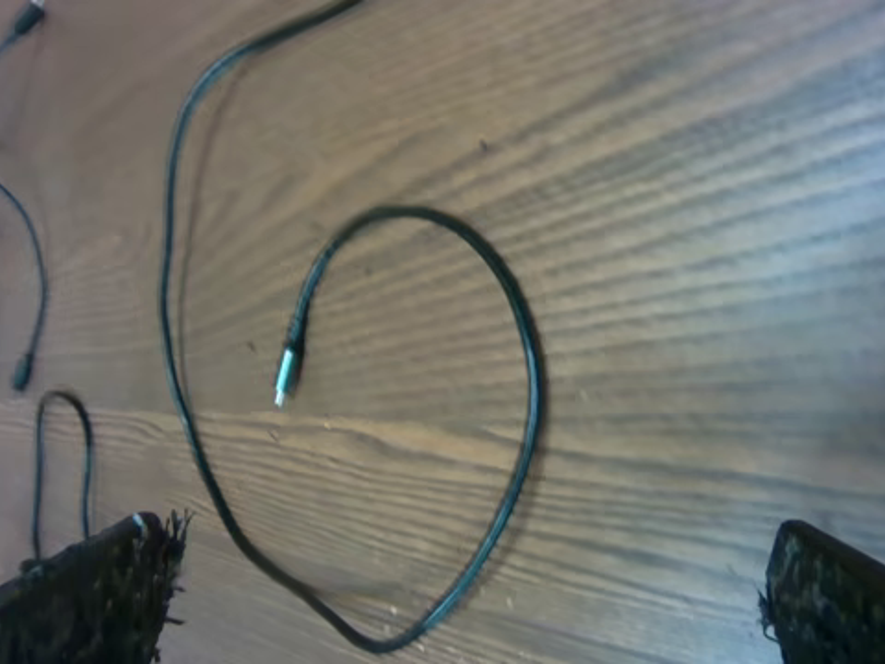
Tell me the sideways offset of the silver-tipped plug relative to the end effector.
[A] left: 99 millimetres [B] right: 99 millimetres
A
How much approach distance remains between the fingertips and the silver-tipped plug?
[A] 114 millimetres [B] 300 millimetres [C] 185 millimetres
C
